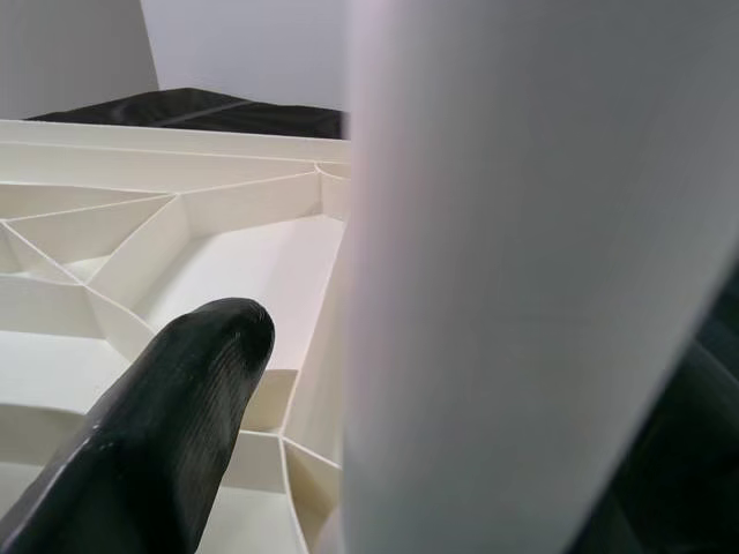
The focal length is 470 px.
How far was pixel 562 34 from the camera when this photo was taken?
0.142 ft

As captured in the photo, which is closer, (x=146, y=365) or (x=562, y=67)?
(x=562, y=67)

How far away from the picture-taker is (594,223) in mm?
50

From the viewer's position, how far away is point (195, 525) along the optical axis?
0.066 metres

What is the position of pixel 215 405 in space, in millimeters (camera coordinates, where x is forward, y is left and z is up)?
(69, 23, -20)

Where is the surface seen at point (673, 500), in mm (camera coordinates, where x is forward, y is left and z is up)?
(63, -41, -31)

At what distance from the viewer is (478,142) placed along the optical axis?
0.155 feet

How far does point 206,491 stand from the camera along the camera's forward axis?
67 millimetres

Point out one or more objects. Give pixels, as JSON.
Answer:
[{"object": "leg", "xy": [508, 289]}]

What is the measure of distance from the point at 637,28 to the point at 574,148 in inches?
0.45

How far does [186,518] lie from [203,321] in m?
0.030

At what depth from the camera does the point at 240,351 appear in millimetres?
79

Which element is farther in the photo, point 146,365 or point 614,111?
point 146,365

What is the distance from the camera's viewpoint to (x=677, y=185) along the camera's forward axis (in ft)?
0.169

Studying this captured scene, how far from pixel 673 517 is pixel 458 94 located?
0.062 m

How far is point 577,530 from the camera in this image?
2.64 inches
